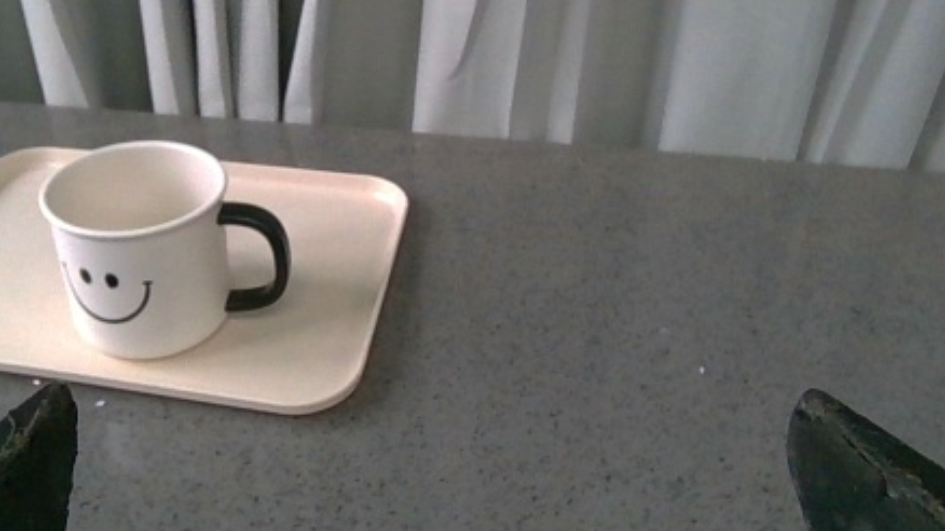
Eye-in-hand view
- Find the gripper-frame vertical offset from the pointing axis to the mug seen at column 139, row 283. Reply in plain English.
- The TCP, moving up or down in the gripper frame to center on the mug seen at column 139, row 283, needs to go 17.0 centimetres down.
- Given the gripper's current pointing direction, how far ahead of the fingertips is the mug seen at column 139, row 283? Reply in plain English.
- The approach-axis offset between the TCP and the mug seen at column 139, row 283 is 27.6 centimetres.
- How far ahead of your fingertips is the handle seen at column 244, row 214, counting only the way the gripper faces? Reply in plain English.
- The forward offset of the handle seen at column 244, row 214 from the gripper's fingertips along the gripper's pointing direction is 30.9 centimetres.
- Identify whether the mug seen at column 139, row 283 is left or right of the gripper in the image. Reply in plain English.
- The mug seen at column 139, row 283 is positioned to the gripper's left.
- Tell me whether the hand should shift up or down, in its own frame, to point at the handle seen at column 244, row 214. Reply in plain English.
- In the gripper's own frame, pointing straight at the handle seen at column 244, row 214 requires the gripper to move down.
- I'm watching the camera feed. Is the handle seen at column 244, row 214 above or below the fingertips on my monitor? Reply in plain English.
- In the camera image, the handle seen at column 244, row 214 is above the fingertips.
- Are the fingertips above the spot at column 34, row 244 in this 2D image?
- No.
